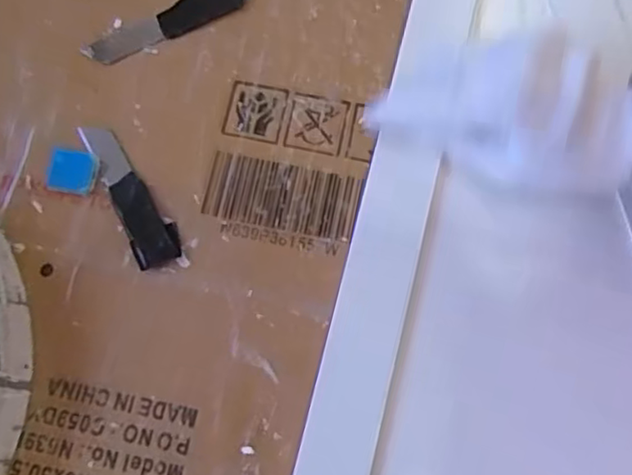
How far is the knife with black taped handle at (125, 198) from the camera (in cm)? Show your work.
Edges: (99, 128), (162, 266)
Physical size ≈ 9.2 cm
Size in pixels = √((162 − 99)² + (266 − 128)²) = 152 px
Focal length ≈ 650 px
Distance = focal length × physical size / size in pixels = 650 × 9.2 / 152 = 39.3 cm
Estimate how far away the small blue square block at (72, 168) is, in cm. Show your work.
Edges: (47, 166), (96, 176)
Physical size ≈ 3.1 cm
Size in pixels = √((96 − 47)² + (176 − 166)²) = 50 px
Distance = focal length × physical size / size in pixels = 650 × 3.1 / 50 = 40.3 cm
